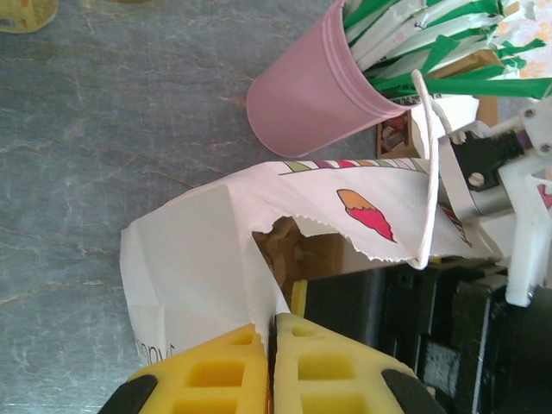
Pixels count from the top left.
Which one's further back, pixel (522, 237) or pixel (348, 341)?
Pixel (522, 237).
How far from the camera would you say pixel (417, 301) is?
About 12.6 centimetres.
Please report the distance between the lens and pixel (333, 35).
About 25.0 centimetres.
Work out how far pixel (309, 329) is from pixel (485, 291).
About 7.0 centimetres.
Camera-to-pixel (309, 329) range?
About 8.0 centimetres.
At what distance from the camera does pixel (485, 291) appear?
About 11.2 centimetres.
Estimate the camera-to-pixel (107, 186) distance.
About 29.5 centimetres.
